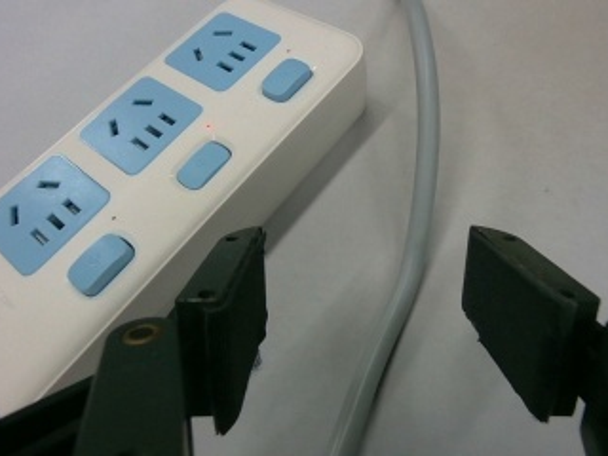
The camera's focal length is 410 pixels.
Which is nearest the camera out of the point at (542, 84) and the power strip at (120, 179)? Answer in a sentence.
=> The power strip at (120, 179) is closer.
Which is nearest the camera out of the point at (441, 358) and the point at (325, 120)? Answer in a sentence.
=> The point at (441, 358) is closer.
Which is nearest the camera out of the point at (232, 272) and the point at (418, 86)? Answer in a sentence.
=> The point at (232, 272) is closer.
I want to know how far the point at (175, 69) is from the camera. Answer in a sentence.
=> The camera is 16.0 centimeters from the point at (175, 69).
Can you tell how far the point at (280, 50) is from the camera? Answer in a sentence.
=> The camera is 15.6 centimeters from the point at (280, 50).
